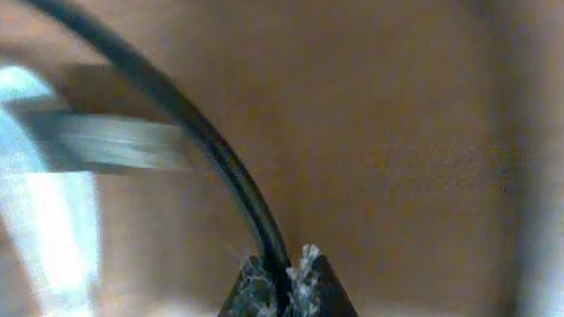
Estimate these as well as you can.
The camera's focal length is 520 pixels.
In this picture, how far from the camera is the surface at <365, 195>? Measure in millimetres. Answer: 105 millimetres.
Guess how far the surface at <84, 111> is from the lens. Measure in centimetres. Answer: 11.7 centimetres.
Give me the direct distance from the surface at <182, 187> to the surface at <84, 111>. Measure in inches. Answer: 1.1 inches.
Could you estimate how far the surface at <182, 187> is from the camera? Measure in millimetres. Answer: 115 millimetres.
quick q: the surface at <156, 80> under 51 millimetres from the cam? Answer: No.
